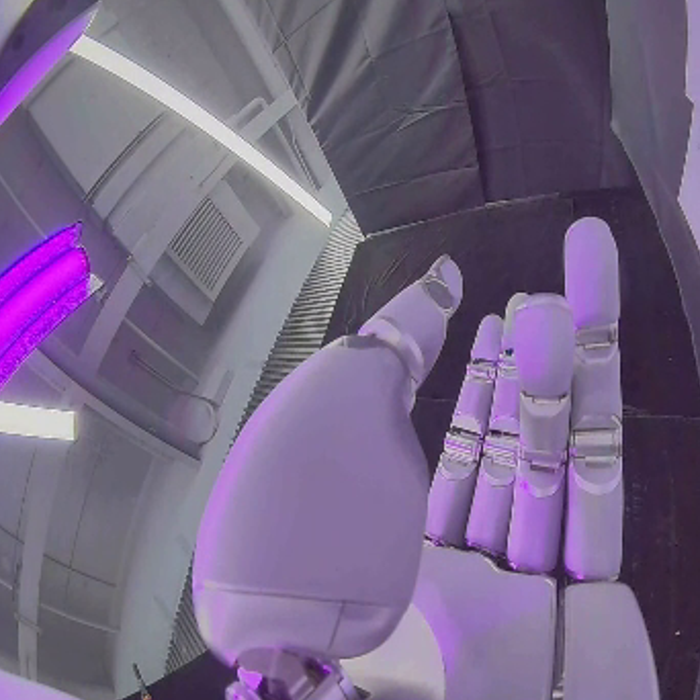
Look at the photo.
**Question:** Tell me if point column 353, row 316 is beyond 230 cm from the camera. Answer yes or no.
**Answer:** no

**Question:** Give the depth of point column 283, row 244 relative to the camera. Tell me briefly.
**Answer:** 205 cm.

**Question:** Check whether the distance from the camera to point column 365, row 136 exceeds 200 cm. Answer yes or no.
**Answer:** no

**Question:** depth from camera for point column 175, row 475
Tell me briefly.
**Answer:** 137 cm from the camera.

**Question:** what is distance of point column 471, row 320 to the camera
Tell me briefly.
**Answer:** Estimated at 92 cm.

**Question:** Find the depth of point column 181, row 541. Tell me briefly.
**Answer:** About 129 cm from the camera.

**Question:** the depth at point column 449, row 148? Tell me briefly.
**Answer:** Roughly 110 cm from the viewpoint.

